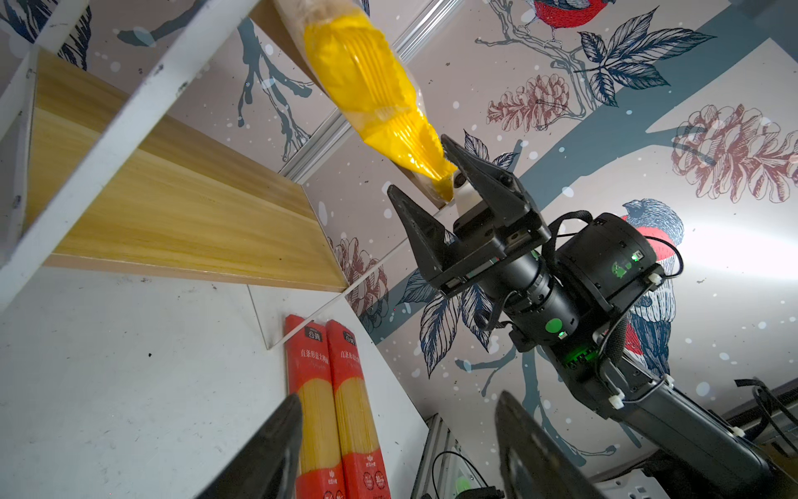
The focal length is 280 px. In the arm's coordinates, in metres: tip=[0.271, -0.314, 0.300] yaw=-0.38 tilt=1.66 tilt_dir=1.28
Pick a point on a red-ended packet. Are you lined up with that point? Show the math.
Red-ended packet: at (364, 466)
Where the gripper would land if it went straight down: below the picture
Error right in the picture: about 0.216 m
Error up in the picture: about 0.206 m
Picture right, in the arm's axes = (cos(yaw), sin(yaw)) = (cos(-0.38), sin(-0.38)) = (0.929, -0.371)
Picture up, in the arm's axes = (-sin(yaw), cos(yaw)) = (0.371, 0.929)
Move = error right * picture right + error up * picture up = 0.216 * (0.929, -0.371) + 0.206 * (0.371, 0.929) = (0.277, 0.111) m
New position = tip + move = (0.271, -0.314) + (0.277, 0.111) = (0.548, -0.203) m
Length of the move = sqrt(0.277^2 + 0.111^2) = 0.298 m
Lined up (within 0.02 m)? 0.298 >= 0.02, so no
